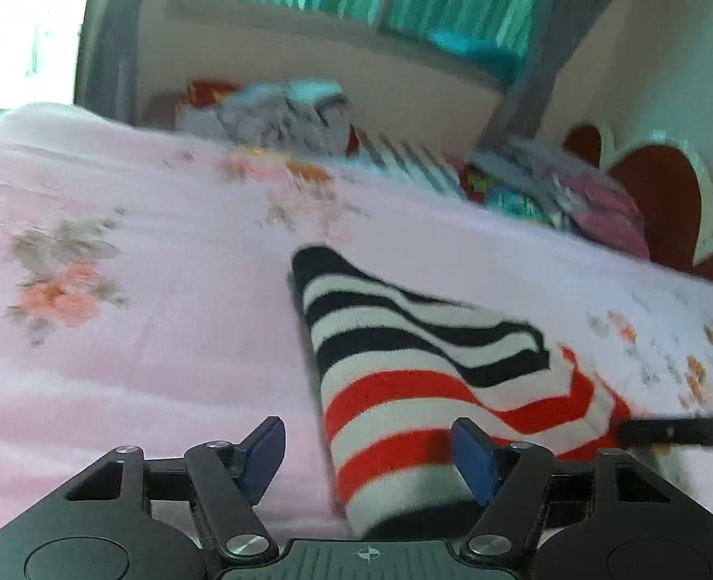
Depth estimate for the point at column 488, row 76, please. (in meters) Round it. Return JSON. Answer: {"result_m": 1.80}
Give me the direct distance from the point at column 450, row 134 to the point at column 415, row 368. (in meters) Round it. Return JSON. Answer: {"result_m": 1.94}
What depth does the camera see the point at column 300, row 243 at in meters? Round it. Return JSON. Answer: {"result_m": 0.36}
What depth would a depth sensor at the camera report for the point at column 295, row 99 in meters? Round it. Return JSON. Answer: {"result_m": 1.25}
